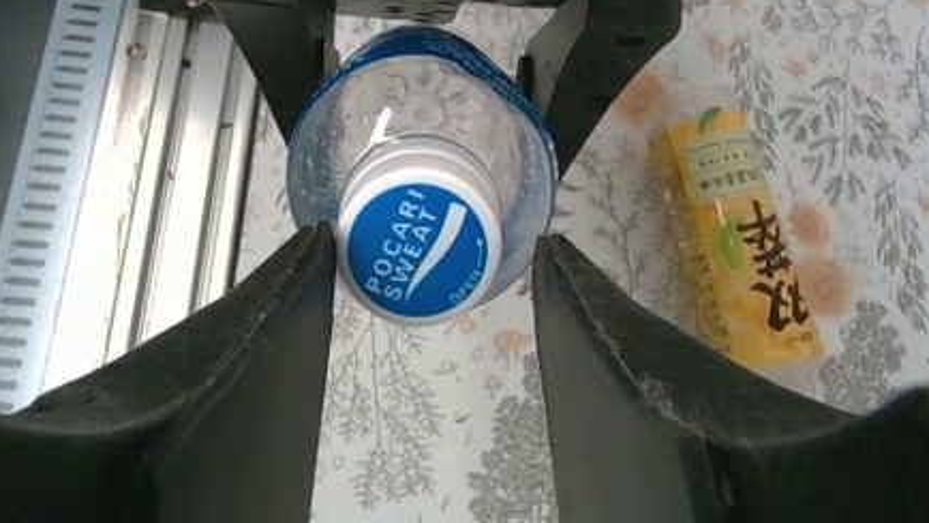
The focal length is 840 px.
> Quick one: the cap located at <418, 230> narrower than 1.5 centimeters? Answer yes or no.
no
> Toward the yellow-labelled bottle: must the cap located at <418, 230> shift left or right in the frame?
right
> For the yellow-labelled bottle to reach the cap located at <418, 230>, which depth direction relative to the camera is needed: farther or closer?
closer
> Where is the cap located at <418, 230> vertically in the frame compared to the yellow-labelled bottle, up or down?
up
